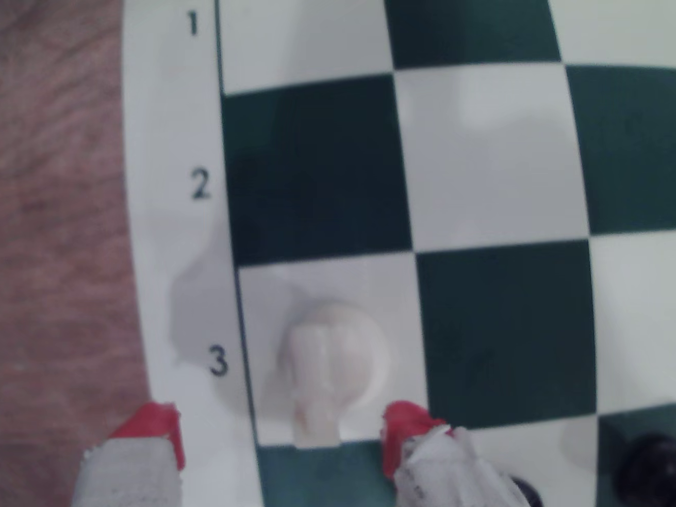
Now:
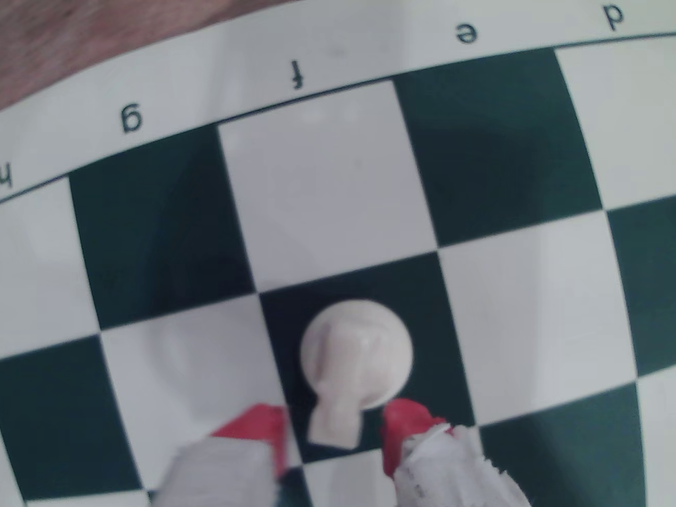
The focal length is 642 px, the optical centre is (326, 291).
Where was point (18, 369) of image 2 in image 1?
[273, 102]
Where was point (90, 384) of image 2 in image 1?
[370, 122]
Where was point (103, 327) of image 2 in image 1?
[397, 66]
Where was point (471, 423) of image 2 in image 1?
out of view
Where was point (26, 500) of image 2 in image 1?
[236, 262]
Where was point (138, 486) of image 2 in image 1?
[405, 242]
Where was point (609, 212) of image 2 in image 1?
out of view
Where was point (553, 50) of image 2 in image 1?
out of view
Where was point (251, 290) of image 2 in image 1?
[556, 59]
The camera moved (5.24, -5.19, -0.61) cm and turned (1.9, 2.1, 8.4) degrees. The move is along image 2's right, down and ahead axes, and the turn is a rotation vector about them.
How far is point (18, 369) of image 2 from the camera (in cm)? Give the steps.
In image 1: (273, 102)
Lens distortion: too large to triangulate
Estimated depth ≈ 13.6 cm
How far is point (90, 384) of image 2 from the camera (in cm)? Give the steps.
In image 1: (370, 122)
Lens distortion: too large to triangulate
Estimated depth ≈ 13.4 cm
